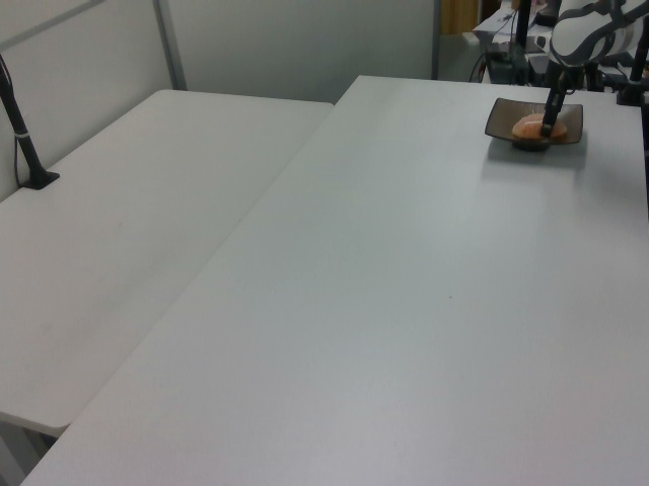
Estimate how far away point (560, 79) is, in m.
1.338
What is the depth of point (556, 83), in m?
1.348
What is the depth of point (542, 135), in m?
1.442
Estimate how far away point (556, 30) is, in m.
1.183
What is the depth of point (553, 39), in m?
1.194
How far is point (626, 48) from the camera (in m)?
1.196
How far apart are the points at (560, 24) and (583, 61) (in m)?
0.082
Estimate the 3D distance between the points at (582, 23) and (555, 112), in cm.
25.8
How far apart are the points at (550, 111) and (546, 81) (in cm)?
6.9
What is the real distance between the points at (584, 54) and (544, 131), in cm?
28.7
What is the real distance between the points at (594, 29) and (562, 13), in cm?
17.1
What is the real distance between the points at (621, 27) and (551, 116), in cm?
30.7
